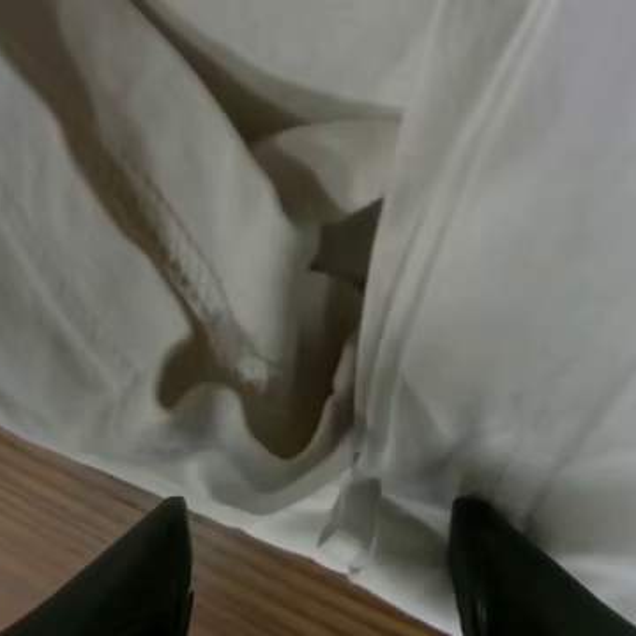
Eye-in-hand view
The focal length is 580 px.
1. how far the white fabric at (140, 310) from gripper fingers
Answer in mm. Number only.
47
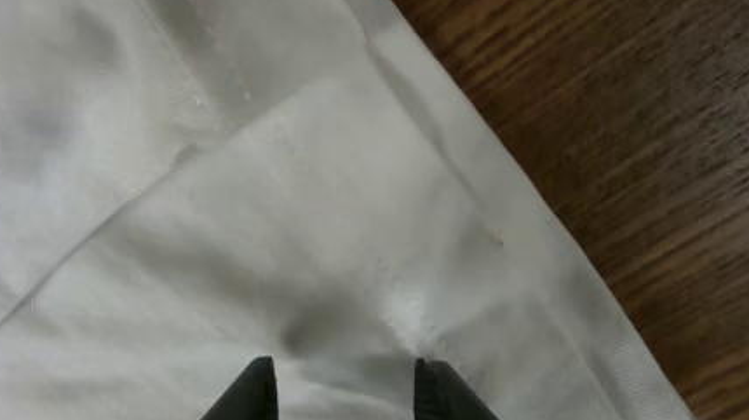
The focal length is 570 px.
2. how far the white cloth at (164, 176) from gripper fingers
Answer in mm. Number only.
49
